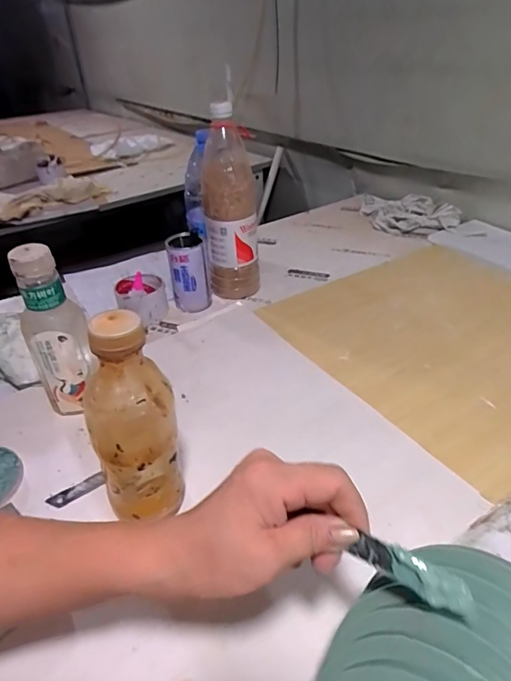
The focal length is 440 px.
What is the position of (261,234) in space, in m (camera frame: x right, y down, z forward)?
(0.014, -0.250, 1.037)

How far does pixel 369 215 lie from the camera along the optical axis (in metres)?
1.058

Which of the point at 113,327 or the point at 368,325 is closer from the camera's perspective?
the point at 113,327

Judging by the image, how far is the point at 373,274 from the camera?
0.799m

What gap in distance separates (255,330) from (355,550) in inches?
16.80

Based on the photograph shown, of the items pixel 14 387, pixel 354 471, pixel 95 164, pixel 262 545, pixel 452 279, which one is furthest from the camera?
pixel 95 164

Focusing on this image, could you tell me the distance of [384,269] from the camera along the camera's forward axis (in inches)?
31.60

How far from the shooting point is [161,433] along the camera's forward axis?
35.3 cm

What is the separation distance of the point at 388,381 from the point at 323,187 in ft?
3.726

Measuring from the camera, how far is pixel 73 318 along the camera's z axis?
474 millimetres

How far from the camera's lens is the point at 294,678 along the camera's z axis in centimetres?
31.6

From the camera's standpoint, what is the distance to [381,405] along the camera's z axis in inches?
21.34

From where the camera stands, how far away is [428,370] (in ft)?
1.896

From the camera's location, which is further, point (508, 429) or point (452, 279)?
point (452, 279)

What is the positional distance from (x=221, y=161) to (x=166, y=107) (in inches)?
78.28

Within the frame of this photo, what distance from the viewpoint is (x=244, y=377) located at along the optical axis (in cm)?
57.1

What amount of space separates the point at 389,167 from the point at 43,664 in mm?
1191

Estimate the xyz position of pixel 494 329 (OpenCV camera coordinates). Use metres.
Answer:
(0.340, -0.016, 0.625)

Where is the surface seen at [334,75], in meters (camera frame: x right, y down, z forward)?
(0.230, -0.772, 1.279)

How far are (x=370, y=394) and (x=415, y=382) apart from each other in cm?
6.2

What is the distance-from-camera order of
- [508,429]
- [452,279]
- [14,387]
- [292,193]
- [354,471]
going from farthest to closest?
[292,193] > [452,279] > [14,387] > [508,429] > [354,471]

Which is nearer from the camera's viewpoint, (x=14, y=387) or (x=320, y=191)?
(x=14, y=387)

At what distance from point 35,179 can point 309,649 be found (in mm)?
1582
